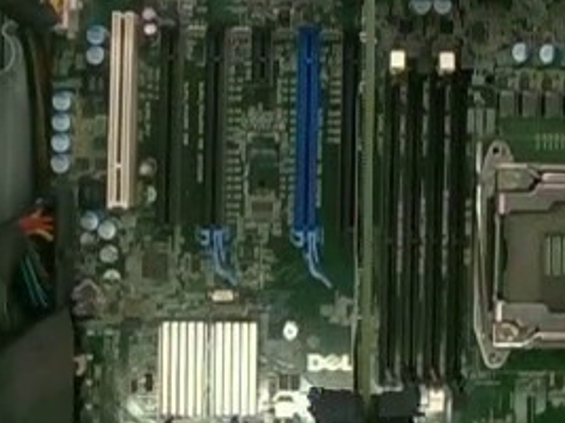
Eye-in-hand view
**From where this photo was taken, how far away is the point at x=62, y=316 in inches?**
13.7 in.

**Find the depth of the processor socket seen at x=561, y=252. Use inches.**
14.9 in.

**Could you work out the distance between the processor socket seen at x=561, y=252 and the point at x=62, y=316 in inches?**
8.6 in.

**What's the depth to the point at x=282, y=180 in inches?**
14.9 in.

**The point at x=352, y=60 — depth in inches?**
14.3 in.

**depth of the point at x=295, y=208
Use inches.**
14.7 in.

